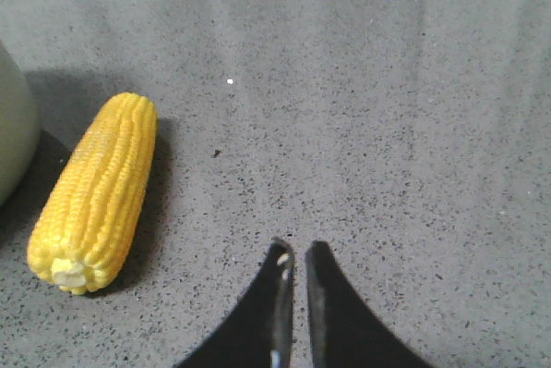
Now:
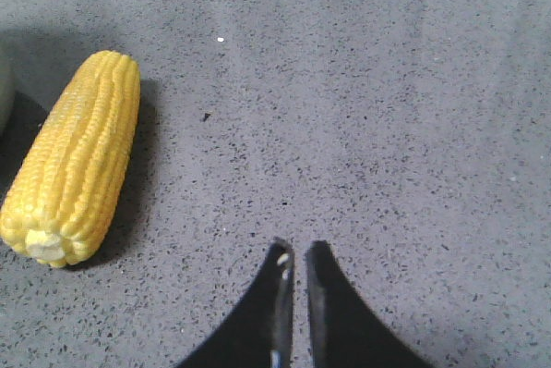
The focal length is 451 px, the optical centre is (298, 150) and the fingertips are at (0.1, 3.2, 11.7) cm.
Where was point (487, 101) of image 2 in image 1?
[478, 140]
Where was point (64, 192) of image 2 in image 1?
[88, 223]
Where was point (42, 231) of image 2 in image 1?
[67, 260]
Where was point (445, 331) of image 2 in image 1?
[439, 356]
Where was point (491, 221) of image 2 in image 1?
[482, 252]
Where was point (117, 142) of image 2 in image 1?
[136, 177]
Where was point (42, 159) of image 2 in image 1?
[69, 193]
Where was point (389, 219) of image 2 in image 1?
[386, 250]
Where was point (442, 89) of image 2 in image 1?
[436, 128]
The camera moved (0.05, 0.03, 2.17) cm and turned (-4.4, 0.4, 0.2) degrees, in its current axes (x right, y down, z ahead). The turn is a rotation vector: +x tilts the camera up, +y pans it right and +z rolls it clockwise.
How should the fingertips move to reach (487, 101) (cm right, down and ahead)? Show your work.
Match in image 1: (478, 140)
Lens distortion: small
With the camera's turn undone = (478, 140) rotated by (4.4, -0.4, -0.2) degrees = (475, 105)
Shift in x = 475 - 487 = -12 px
Pixels from centre = 475 - 298 = 177 px
Depth = (focal length * move right - pixels from centre * move ahead) / shift = (451 * 0.05 - 177 * 2.17) / (-12) = (22.55 - 384.09) / (-12) = -361.54 / (-12) = 30.1 cm
Right of the camera = (x - centre x) * depth / focal length = (487 - 298) * 30.1 / 451 = 12.6 cm
Down from the camera = (y - centre y) * depth / focal length = (101 - 150) * 30.1 / 451 = -3.3 cm
From the fingertips = (right, down, depth) - fingertips = (12.6, -3.3, 30.1) - (0.1, 3.2, 11.7) = (12.5, -6.5, 18.4) cm
Between the fingers? no
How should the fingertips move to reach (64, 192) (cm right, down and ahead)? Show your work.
Match in image 1: (88, 223)
Lens distortion: small
With the camera's turn undone = (88, 223) rotated by (4.4, -0.4, -0.2) degrees = (86, 189)
Shift in x = 86 - 64 = 22 px
Pixels from centre = 86 - 298 = -212 px
Depth = (focal length * move right - pixels from centre * move ahead) / shift = (451 * 0.05 - (-212) * 2.17) / 22 = (22.55 - (-460.04)) / 22 = 482.59 / 22 = 21.9 cm
Right of the camera = (x - centre x) * depth / focal length = (64 - 298) * 21.9 / 451 = -11.4 cm
Down from the camera = (y - centre y) * depth / focal length = (192 - 150) * 21.9 / 451 = 2.0 cm
From the fingertips = (right, down, depth) - fingertips = (-11.4, 2.0, 21.9) - (0.1, 3.2, 11.7) = (-11.5, -1.2, 10.2) cm
Between the fingers? no
